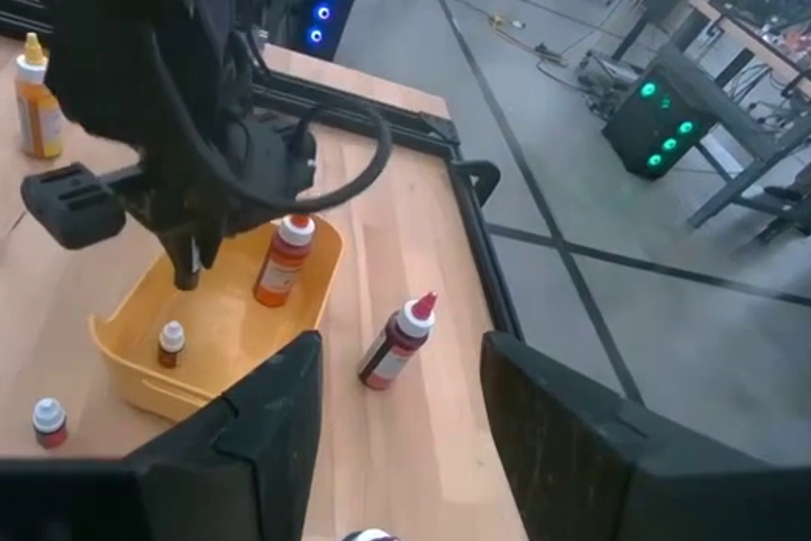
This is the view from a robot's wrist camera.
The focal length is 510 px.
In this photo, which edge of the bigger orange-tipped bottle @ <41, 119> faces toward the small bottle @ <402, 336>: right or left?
right
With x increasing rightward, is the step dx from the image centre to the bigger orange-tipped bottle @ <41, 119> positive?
no
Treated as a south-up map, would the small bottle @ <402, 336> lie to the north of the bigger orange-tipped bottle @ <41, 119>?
yes
